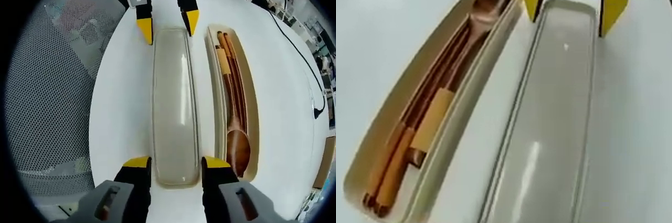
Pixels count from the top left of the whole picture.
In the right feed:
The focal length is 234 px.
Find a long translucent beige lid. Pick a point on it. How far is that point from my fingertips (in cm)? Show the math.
Where the fingertips would meet: pixel (524, 211), depth ≈ 12.4 cm
Long translucent beige lid: pixel (538, 148), depth ≈ 14.5 cm
Forward = object depth - fingertip depth = 14.5 - 12.4 = 2.1 cm
Right of the fingertips ≈ 0.9 cm
Down from the fingertips ≈ -3.4 cm
Total distance = √(forward² + right² + down²) = √(2.1² + 0.9² + (-3.4)²) = 4.1 cm
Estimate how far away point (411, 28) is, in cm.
20.5
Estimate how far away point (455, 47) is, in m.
0.171
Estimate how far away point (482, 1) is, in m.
0.195
